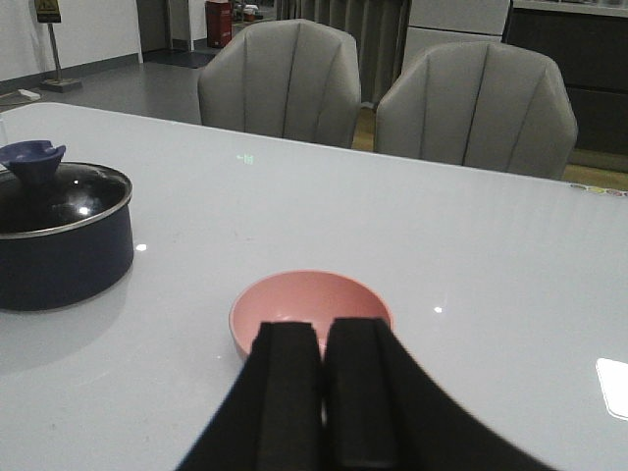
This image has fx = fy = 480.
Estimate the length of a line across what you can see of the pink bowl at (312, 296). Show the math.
Physical size ≈ 13.5 cm
Edges: (230, 316), (387, 306)
Size in the image = sqrt((387 - 230)^2 + (316 - 306)^2) = 157 px
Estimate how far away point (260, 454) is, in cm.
6.8
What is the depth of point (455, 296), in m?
0.54
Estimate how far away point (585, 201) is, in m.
0.78
